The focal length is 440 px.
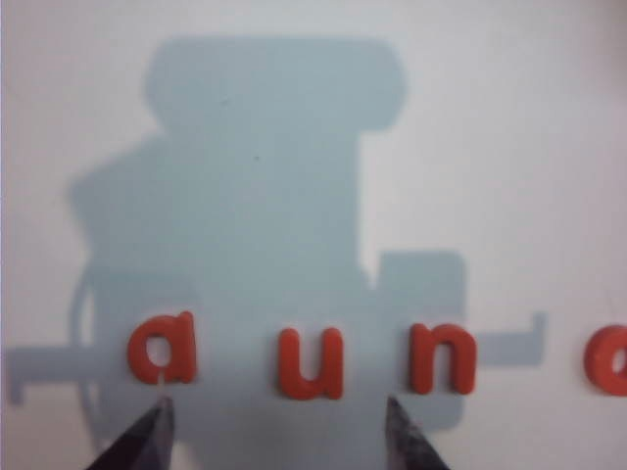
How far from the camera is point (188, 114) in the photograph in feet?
0.481

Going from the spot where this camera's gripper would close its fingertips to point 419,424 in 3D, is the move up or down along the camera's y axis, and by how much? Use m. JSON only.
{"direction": "down", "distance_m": 0.032}

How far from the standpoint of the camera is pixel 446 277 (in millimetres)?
158

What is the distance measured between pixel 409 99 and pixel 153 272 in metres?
0.104

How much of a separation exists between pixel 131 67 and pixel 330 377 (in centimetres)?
12.2

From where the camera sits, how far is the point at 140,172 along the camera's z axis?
14.7cm

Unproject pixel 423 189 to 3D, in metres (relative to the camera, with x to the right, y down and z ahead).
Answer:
(0.036, -0.015, 0.154)

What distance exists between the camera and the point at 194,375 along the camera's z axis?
0.151 meters

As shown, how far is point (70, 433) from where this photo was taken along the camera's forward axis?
0.498 feet

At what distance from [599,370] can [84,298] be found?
0.591 ft

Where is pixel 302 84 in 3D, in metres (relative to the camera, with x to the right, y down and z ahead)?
(-0.006, -0.050, 0.148)

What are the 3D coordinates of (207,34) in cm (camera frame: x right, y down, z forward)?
(-3.6, -6.4, 14.5)

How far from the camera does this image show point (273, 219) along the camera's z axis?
151mm

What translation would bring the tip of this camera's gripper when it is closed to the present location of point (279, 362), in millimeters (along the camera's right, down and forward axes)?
(-5, 7, 57)

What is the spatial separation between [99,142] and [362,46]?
0.092m

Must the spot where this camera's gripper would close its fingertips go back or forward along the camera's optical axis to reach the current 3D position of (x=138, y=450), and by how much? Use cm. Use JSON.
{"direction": "back", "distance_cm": 1.8}

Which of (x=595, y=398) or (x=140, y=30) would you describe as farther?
(x=595, y=398)

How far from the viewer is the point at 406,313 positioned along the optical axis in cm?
15.7

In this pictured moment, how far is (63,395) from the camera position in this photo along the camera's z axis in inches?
5.93

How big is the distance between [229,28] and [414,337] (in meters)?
0.120

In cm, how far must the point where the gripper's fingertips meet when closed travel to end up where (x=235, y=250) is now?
6.7

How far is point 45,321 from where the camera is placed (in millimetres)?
148

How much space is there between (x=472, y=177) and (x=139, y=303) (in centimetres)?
12.2
